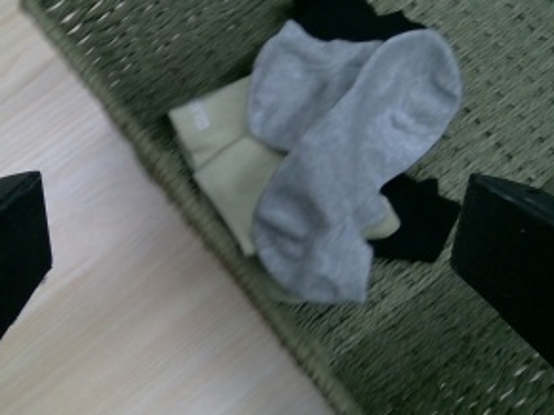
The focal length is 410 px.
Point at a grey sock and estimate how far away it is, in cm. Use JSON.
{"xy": [370, 136], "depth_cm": 22.1}
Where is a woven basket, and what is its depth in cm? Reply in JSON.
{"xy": [158, 25], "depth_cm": 22.9}
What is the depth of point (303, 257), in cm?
20.1
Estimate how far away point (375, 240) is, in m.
0.235
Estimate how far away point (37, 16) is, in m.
0.159
